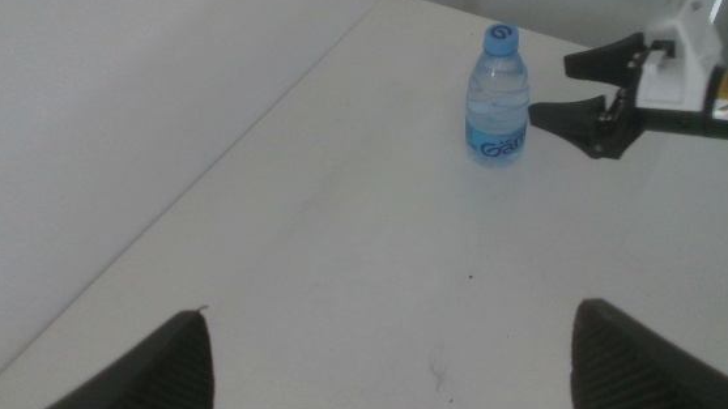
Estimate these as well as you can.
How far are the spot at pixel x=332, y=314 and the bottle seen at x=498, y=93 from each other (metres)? ~0.272 metres
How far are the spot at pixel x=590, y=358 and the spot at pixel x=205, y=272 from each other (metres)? ~0.576 metres
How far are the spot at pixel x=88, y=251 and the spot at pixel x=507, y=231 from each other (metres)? ~0.434 metres
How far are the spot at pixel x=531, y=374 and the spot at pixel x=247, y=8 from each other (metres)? ~0.487 metres
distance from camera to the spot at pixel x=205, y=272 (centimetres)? Looks like 64.2 centimetres.
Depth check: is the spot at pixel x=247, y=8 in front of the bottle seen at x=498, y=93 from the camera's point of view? No.
